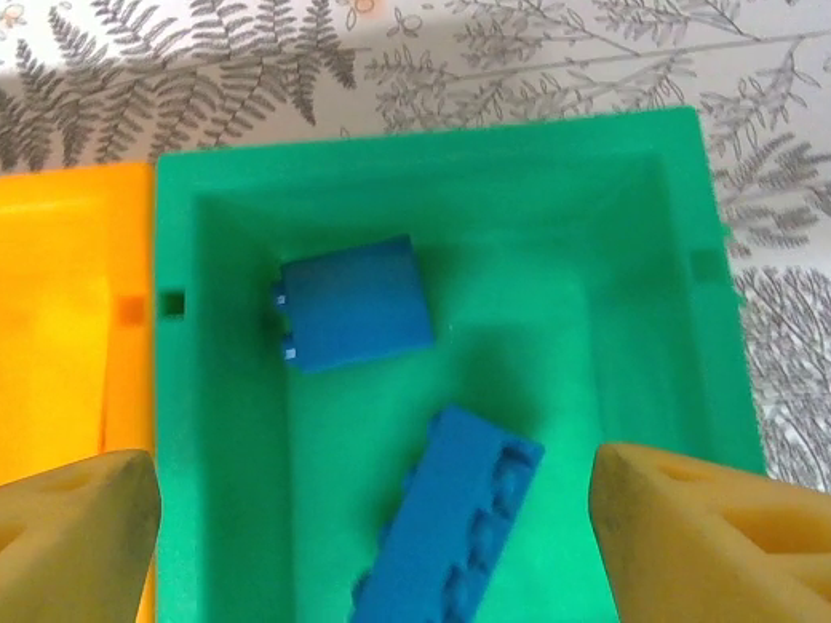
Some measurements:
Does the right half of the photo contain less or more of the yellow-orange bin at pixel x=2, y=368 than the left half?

less

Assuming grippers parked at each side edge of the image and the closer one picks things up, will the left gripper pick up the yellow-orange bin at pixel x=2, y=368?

yes

